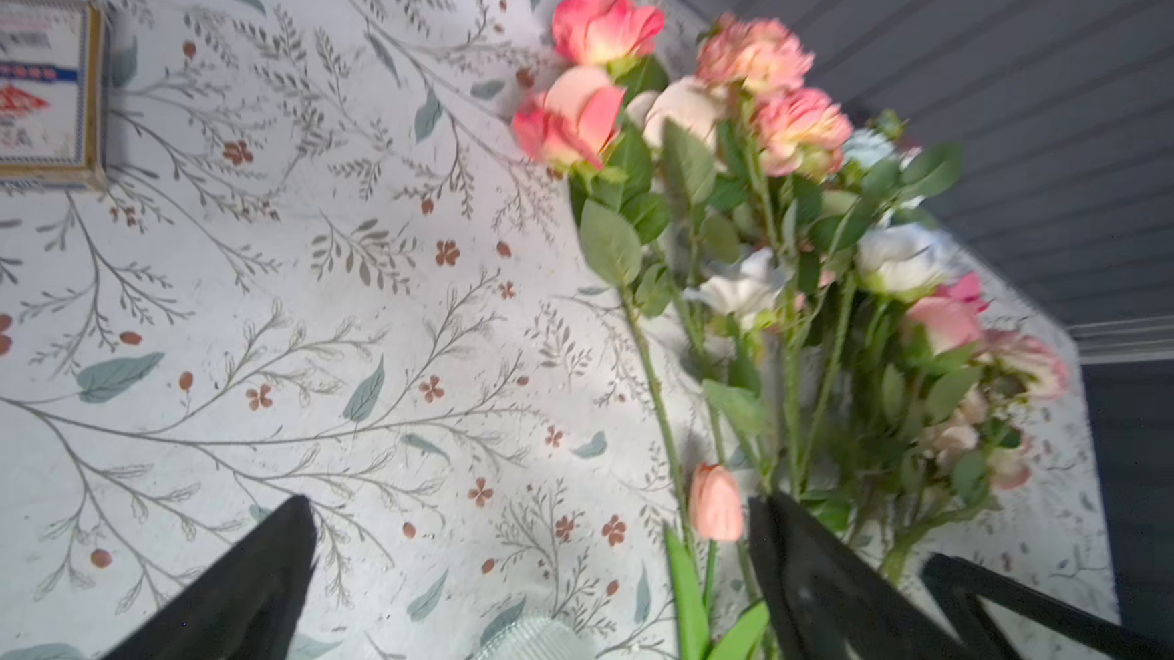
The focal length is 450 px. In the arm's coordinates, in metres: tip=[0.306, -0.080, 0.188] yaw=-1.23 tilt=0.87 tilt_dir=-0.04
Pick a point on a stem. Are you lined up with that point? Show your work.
Stem: at (625, 297)
Going straight down, the gripper lands at: (401, 464)
Offset right in the picture ≈ 0.144 m
Offset up in the picture ≈ 0.098 m
Picture right, in the arm's axes = (cos(yaw), sin(yaw)) = (cos(-1.23), sin(-1.23)) = (0.334, -0.942)
Picture up, in the arm's axes = (-sin(yaw), cos(yaw)) = (0.942, 0.334)
Move = offset right × picture right + offset up × picture up = 0.144 × (0.334, -0.942) + 0.098 × (0.942, 0.334) = (0.140, -0.103) m
New position = tip + move = (0.306, -0.080) + (0.140, -0.103) = (0.446, -0.183) m
Distance to move = √(0.140² + (-0.103)²) = 0.174 m
Lined up (within 0.02 m)? 0.174 ≥ 0.02, so no
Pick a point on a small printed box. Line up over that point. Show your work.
Small printed box: at (7, 110)
Going straight down, the gripper lands at: (401, 464)
Offset right in the picture ≈ -0.188 m
Offset up in the picture ≈ 0.146 m
Picture right, in the arm's axes = (cos(yaw), sin(yaw)) = (cos(-1.23), sin(-1.23)) = (0.334, -0.942)
Picture up, in the arm's axes = (-sin(yaw), cos(yaw)) = (0.942, 0.334)
Move = offset right × picture right + offset up × picture up = -0.188 × (0.334, -0.942) + 0.146 × (0.942, 0.334) = (0.075, 0.226) m
New position = tip + move = (0.306, -0.080) + (0.075, 0.226) = (0.381, 0.146) m
Distance to move = √(0.075² + 0.226²) = 0.238 m
Lined up before the move (within 0.02 m)? 0.238 ≥ 0.02, so no
